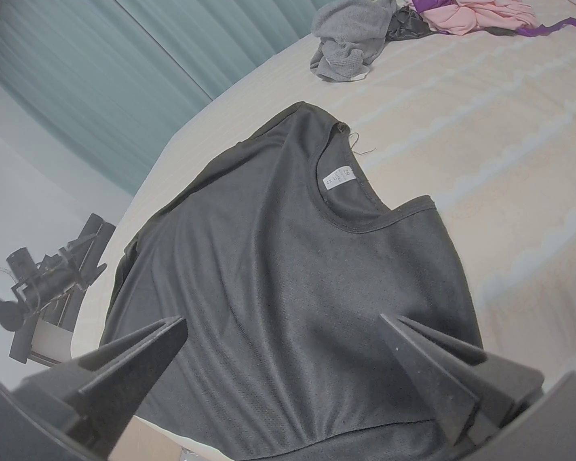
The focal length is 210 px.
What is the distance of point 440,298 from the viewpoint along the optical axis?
0.108 m

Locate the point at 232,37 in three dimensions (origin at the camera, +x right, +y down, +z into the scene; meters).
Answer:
(-0.355, -1.272, 1.029)

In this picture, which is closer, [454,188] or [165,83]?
[454,188]

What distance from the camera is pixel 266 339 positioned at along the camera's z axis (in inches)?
6.09

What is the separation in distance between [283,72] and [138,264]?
68.7cm

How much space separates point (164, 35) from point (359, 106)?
5.331 feet

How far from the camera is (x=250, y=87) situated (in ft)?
2.360

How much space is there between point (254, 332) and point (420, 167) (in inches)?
8.04

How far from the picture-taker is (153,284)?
0.320 m

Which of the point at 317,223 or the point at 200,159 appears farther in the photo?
the point at 200,159

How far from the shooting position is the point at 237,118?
54.5cm

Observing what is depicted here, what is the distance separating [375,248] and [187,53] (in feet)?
5.647

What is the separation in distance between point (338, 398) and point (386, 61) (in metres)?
0.469

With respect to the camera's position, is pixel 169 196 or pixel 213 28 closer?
pixel 169 196

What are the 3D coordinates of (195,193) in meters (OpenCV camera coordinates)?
(-0.189, -0.075, 0.400)

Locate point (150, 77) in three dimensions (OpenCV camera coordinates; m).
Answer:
(-1.037, -1.153, 1.148)

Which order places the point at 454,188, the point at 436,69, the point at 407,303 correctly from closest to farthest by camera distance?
the point at 407,303 < the point at 454,188 < the point at 436,69

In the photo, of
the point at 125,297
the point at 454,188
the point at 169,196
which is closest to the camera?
the point at 454,188

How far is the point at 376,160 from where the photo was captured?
0.199 meters

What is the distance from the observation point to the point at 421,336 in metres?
0.069

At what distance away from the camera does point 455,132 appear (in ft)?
0.523

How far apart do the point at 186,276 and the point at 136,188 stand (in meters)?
2.523

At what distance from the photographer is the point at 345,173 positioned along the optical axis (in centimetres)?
20.7
